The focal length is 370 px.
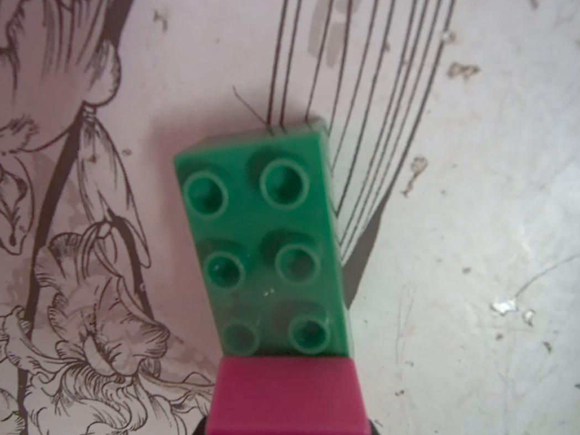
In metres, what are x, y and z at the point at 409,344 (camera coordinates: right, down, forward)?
(0.034, 0.034, 0.105)

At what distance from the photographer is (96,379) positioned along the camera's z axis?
12.9 cm

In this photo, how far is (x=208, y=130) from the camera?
9.3 centimetres

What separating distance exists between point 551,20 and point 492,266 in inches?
2.04

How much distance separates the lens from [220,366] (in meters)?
0.09

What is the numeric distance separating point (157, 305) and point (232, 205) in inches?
2.16

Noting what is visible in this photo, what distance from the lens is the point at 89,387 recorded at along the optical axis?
131mm

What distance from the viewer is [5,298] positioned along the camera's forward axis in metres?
0.12

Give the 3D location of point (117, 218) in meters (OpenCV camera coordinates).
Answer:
(-0.049, 0.000, 0.106)

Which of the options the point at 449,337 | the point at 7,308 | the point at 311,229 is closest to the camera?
the point at 311,229

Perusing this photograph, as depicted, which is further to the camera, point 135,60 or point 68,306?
point 68,306

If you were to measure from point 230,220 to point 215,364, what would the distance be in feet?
0.20

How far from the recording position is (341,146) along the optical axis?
9.0 cm

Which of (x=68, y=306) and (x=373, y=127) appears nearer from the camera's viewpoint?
(x=373, y=127)

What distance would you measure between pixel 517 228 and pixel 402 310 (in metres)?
0.03

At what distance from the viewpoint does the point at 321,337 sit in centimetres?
8.5

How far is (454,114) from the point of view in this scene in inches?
3.30

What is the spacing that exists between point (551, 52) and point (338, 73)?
0.04 metres

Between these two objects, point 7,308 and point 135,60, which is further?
point 7,308

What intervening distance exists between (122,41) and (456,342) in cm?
11.3

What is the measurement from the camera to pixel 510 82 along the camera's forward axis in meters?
0.08

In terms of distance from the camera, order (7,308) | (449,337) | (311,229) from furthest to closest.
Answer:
1. (7,308)
2. (449,337)
3. (311,229)

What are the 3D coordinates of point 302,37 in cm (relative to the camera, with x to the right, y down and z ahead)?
(0.3, -3.7, 8.3)
